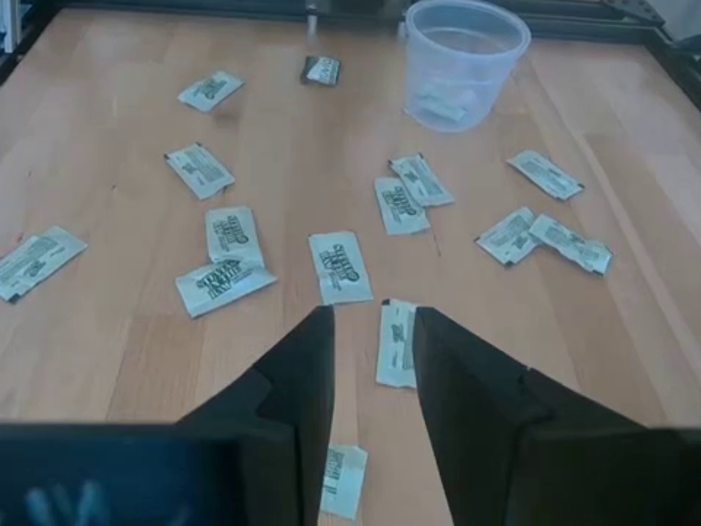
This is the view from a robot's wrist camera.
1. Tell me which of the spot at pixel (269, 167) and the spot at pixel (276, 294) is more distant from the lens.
I think the spot at pixel (269, 167).
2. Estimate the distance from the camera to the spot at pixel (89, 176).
It's 372 mm away.
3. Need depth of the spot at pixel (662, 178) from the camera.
440 mm from the camera.
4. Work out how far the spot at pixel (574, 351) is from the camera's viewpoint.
Its depth is about 316 mm.
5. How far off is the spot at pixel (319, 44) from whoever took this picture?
It's 534 mm away.
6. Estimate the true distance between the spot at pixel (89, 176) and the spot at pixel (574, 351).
Estimated: 381 mm.
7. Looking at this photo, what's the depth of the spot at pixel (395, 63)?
About 522 mm from the camera.
